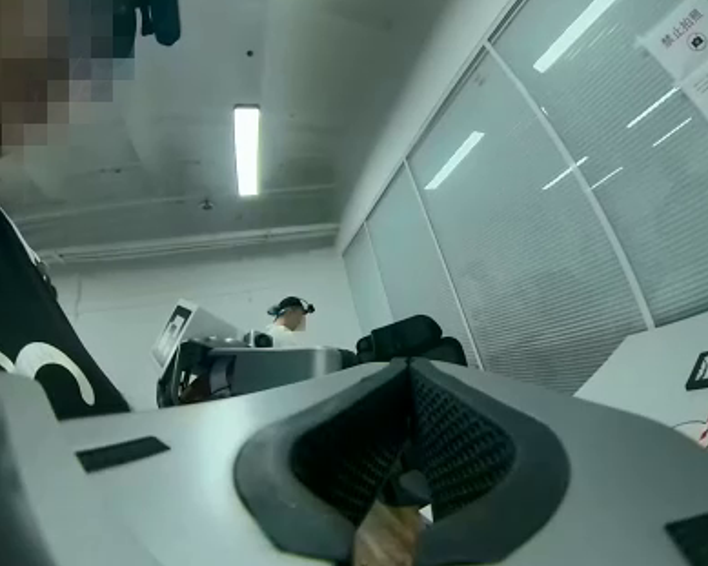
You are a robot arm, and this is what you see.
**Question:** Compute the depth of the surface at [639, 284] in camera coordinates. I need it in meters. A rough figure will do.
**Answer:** 0.72 meters

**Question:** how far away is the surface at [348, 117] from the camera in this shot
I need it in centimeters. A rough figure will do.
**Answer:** 277 centimeters

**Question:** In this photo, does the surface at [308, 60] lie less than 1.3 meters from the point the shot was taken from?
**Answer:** no

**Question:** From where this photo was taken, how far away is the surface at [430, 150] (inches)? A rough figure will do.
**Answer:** 69 inches

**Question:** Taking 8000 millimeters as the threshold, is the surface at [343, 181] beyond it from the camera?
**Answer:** no

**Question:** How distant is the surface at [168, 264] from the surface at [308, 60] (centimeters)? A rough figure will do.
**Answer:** 320 centimeters

